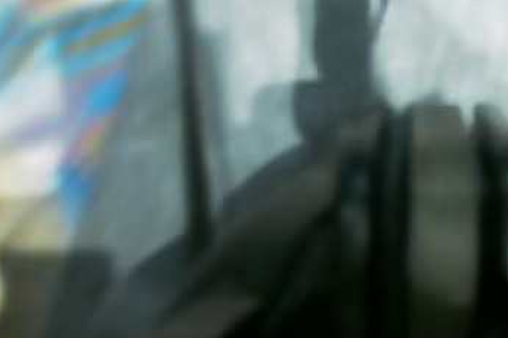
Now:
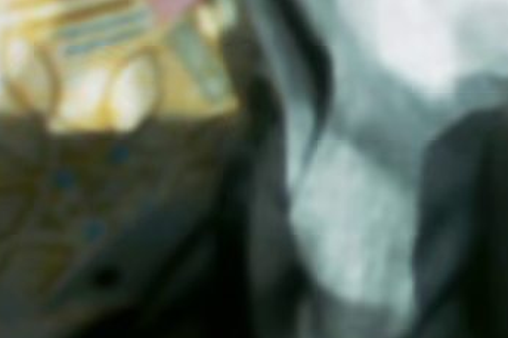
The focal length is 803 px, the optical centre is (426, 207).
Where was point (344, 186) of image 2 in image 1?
out of view
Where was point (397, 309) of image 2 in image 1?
out of view
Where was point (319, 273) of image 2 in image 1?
out of view
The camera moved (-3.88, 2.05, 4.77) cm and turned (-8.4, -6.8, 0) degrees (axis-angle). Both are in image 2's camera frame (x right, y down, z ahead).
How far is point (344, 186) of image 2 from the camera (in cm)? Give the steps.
In image 1: out of view, so can't triangulate
Estimated depth ≈ 11.2 cm
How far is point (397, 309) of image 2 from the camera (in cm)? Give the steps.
In image 1: out of view, so can't triangulate
Estimated depth ≈ 11.5 cm
